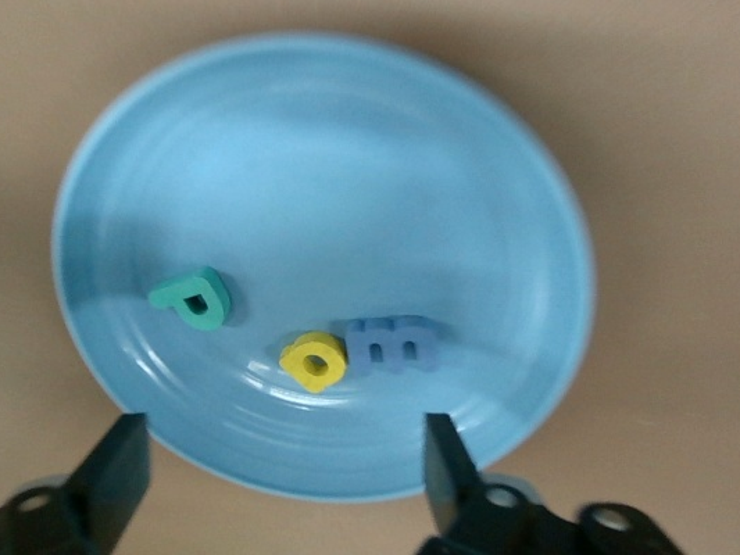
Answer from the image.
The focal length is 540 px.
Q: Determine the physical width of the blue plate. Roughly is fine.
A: 0.19 m
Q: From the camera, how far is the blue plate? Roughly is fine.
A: 0.20 m
